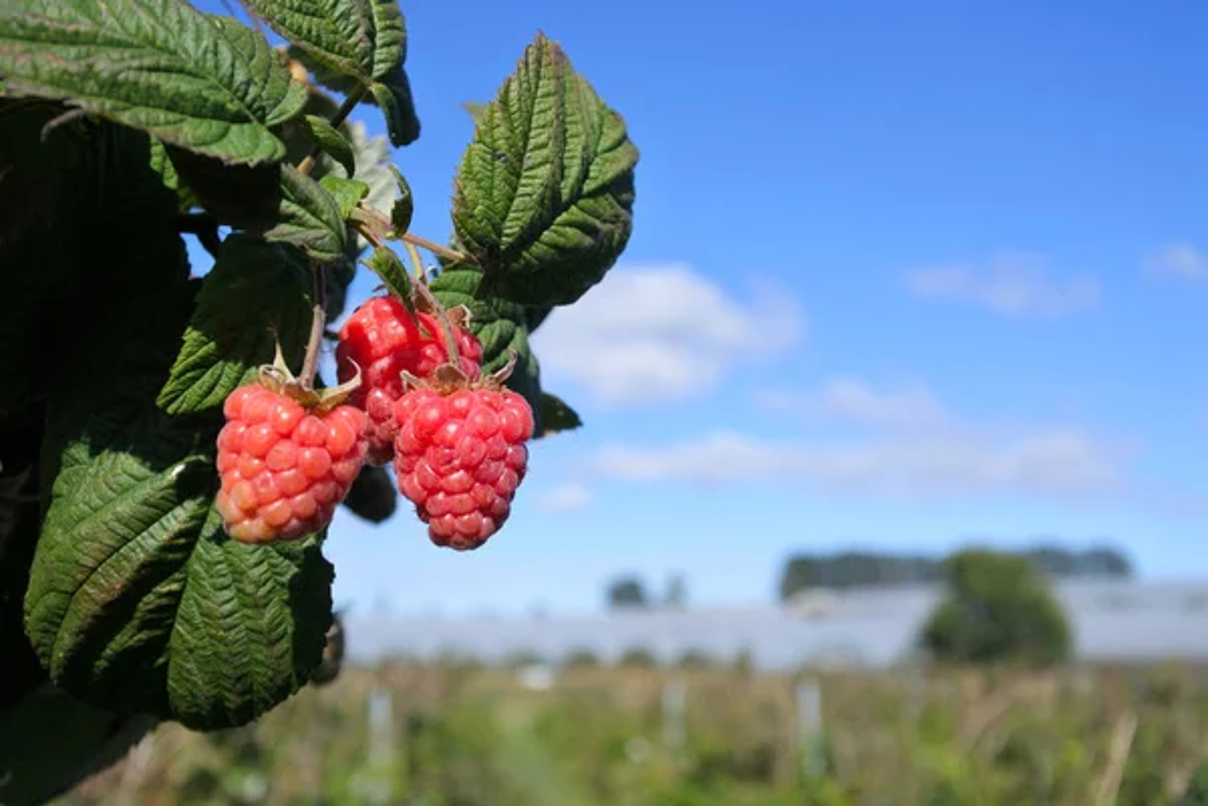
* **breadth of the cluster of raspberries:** 4cm
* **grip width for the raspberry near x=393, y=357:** 2cm
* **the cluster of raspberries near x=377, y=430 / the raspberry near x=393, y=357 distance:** 1cm
